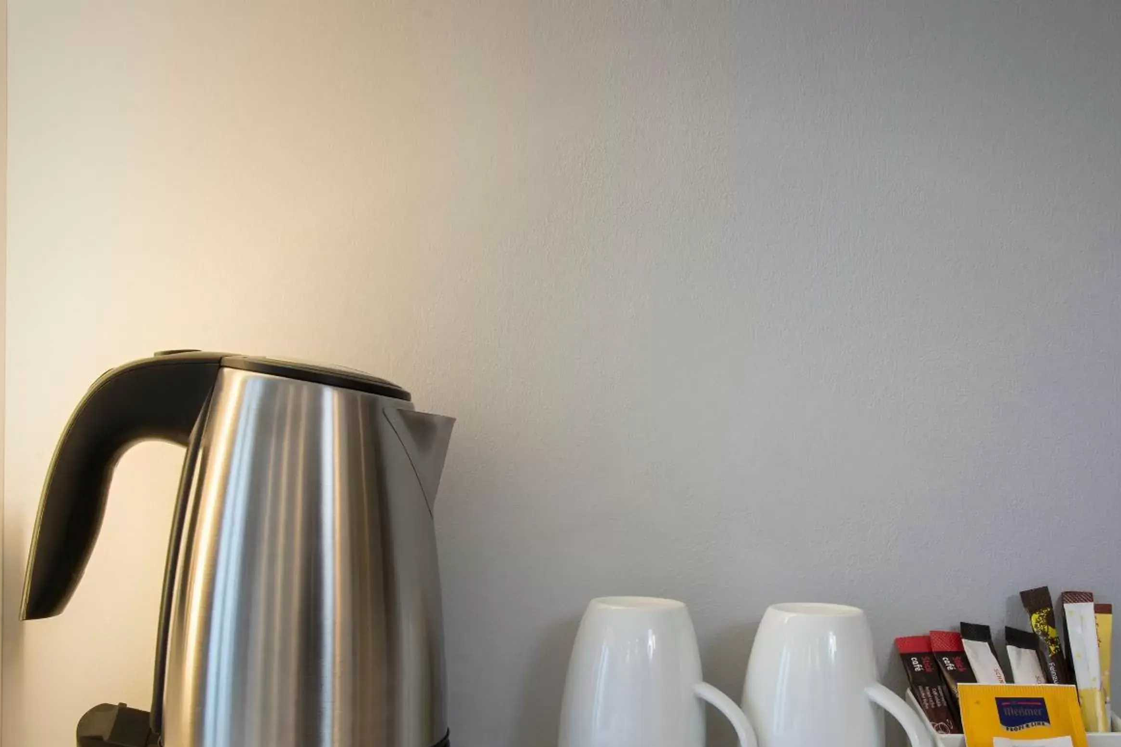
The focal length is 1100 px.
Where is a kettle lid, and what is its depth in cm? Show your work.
Location: (319, 375)
Edge pixels: (223, 358), (407, 391)
Size in pixels = √((407 - 223)² + (391 - 358)²) = 187 px
True size ≈ 9.1 cm
Depth = focal length × true size / size in pixels = 1100 × 9.1 / 187 = 53.5 cm
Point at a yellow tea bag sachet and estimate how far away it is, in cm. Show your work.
Location: (1023, 725)
Edge pixels: (961, 716), (1086, 733)
Size in pixels = √((1086 - 961)² + (733 - 716)²) = 126 px
True size ≈ 6.7 cm
Depth = focal length × true size / size in pixels = 1100 × 6.7 / 126 = 58.5 cm
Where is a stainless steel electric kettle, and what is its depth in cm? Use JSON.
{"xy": [269, 586], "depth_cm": 52.6}
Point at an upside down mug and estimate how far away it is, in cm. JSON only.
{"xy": [641, 703], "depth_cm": 56.6}
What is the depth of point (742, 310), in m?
0.66
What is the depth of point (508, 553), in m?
0.66
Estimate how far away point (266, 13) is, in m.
0.66
